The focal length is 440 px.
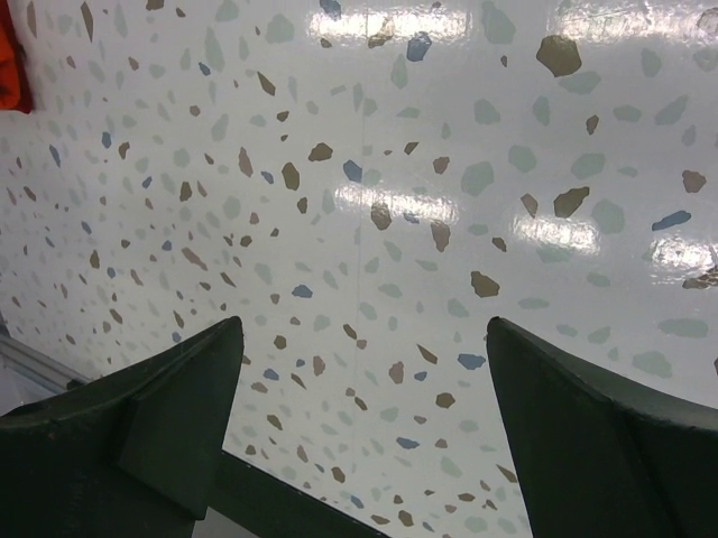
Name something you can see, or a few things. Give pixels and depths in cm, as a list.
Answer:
- table (365, 325): 32.4 cm

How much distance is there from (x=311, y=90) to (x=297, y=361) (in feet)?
0.70

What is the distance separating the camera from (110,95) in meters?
0.36

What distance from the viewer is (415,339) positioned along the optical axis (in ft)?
1.01

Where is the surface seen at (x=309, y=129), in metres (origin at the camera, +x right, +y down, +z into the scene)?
(-0.038, -0.094, 0.283)

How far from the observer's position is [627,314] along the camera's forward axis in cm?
23.5

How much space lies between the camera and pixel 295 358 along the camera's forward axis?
14.70 inches

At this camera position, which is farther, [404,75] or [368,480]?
[368,480]

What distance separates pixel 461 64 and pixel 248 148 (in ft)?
0.52

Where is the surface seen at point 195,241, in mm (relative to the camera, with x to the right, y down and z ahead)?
(-147, -29, 376)

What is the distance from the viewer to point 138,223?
0.40m

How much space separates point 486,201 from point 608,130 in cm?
6.8

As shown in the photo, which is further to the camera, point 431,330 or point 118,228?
point 118,228

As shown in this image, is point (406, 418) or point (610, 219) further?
point (406, 418)

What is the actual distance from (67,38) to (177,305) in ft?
0.79

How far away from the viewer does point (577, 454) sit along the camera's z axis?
86 millimetres

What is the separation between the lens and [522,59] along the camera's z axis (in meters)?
0.21

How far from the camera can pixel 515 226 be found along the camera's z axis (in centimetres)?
24.6
